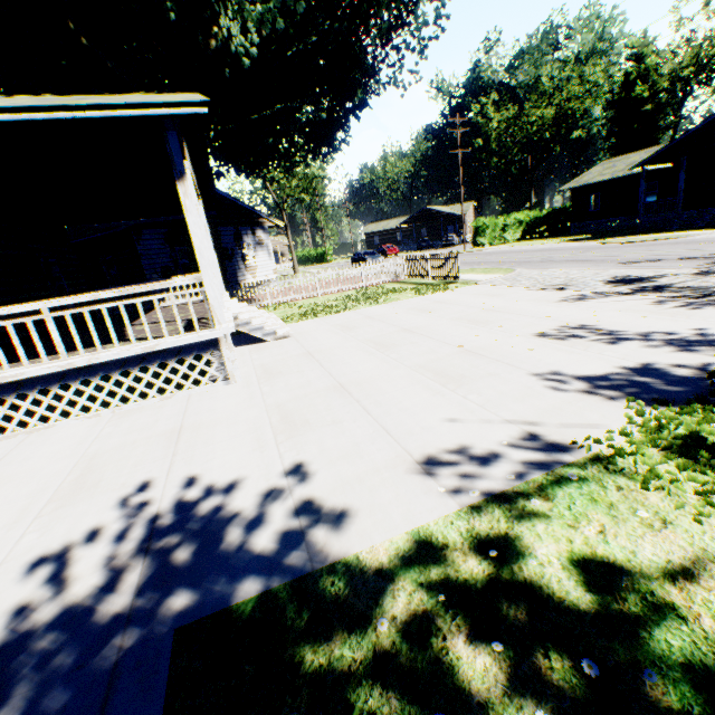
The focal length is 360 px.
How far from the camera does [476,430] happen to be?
13.1ft

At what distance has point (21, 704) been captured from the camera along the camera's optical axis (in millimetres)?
2004

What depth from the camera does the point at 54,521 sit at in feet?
11.7

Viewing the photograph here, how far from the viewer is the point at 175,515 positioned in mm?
3375

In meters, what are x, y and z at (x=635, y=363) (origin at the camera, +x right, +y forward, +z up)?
(3.91, 5.03, -0.09)

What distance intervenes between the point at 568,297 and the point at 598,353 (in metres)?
4.68

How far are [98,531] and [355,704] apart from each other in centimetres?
286

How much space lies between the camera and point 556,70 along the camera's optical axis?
58.0 meters

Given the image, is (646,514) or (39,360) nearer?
(646,514)

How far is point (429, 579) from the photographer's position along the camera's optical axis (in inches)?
92.8

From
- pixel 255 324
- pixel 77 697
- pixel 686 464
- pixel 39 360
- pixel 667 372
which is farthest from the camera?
pixel 255 324

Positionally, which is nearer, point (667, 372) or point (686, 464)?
point (686, 464)

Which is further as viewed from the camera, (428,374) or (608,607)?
(428,374)

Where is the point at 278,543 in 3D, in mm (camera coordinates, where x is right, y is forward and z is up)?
(-628, 2850, -1483)

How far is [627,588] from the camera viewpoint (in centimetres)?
211

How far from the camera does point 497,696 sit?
172 centimetres

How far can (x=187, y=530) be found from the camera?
10.4ft

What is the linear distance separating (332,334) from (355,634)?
311 inches

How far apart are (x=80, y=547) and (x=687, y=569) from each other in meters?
4.56

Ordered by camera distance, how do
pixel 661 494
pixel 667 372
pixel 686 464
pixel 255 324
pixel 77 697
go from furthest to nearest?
pixel 255 324
pixel 667 372
pixel 686 464
pixel 661 494
pixel 77 697

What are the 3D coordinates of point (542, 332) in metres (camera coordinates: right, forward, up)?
(3.63, 7.02, 0.49)

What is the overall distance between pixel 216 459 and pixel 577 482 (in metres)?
3.74

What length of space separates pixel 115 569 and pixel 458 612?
104 inches
